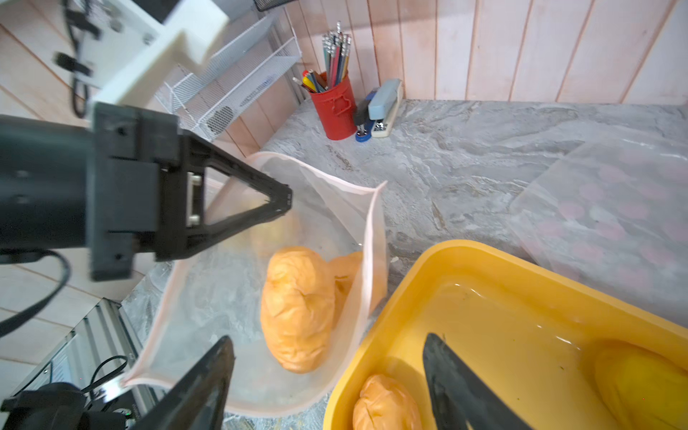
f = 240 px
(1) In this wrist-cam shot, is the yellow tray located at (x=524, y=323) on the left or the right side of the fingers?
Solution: right
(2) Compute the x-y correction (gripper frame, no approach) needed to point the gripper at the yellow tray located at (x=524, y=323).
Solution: 210mm right, 129mm down
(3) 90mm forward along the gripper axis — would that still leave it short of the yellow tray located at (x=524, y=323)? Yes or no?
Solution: yes
